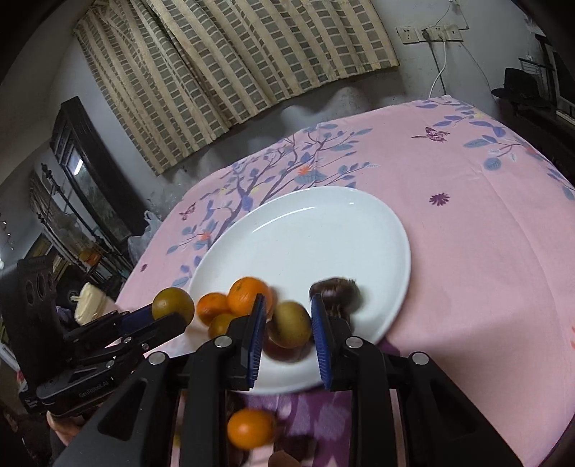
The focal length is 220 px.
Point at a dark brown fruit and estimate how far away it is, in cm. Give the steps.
Pixel: (334, 289)
Endpoints: (313, 284), (354, 303)
Apparent size = √((354 − 313)² + (303 − 284)²) = 45 px
Real size ≈ 3.7 cm
Depth = focal length × real size ÷ apparent size = 220 × 3.7 ÷ 45 = 18.1 cm
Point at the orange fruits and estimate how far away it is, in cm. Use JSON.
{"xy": [248, 295], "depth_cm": 20.0}
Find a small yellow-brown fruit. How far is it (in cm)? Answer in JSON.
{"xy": [289, 323], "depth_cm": 12.4}
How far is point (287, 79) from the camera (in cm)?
71.3
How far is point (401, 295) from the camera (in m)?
0.139
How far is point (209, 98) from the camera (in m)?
0.749
